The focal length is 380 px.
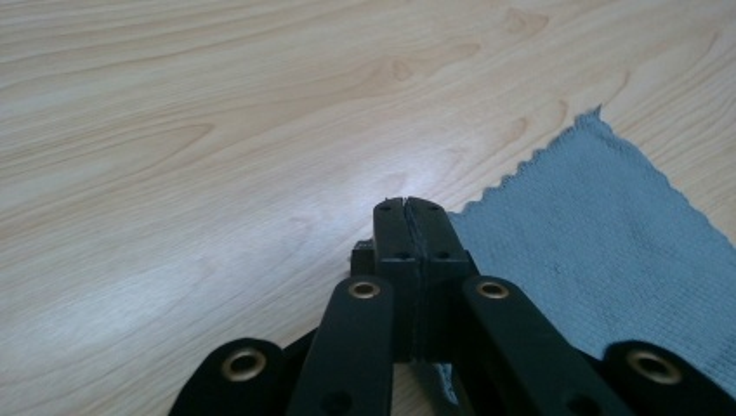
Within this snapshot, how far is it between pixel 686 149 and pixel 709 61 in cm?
9.9

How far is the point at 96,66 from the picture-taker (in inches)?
6.98

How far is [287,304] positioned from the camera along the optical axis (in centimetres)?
14.4

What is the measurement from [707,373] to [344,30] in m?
0.241

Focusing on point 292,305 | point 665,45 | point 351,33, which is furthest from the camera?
point 665,45

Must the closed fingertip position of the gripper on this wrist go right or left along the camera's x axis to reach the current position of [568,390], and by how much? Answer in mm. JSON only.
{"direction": "right", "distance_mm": 17}

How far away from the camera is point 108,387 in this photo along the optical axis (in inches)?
4.84

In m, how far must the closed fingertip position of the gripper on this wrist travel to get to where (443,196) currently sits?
0.070

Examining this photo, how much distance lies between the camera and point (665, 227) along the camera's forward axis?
19.2 centimetres

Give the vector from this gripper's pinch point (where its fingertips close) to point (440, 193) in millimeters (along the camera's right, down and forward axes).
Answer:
(24, -15, 65)

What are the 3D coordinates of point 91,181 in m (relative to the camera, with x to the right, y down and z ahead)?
(-0.113, -0.011, 0.153)

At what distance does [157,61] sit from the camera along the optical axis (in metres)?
0.185

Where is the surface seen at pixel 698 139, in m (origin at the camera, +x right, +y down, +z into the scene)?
(0.200, -0.042, 0.226)

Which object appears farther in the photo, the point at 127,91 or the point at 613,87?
the point at 613,87

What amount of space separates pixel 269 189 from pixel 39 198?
0.088 m

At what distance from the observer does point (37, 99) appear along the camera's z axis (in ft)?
0.540

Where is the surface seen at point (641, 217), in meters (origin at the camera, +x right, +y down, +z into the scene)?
(0.140, 0.005, 0.192)

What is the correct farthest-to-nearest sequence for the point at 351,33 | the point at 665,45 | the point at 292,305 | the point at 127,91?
the point at 665,45
the point at 351,33
the point at 127,91
the point at 292,305

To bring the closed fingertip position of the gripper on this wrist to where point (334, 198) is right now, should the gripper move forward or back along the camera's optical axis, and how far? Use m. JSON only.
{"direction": "forward", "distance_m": 0.054}

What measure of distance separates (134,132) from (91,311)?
0.255 ft

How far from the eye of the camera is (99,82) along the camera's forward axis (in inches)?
6.84

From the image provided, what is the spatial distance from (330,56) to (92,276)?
0.152 meters

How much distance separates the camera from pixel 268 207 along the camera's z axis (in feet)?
0.527

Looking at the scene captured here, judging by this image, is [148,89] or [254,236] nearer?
[254,236]

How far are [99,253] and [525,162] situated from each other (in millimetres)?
195

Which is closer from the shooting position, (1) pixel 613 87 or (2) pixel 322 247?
(2) pixel 322 247

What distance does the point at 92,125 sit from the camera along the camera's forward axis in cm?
16.3
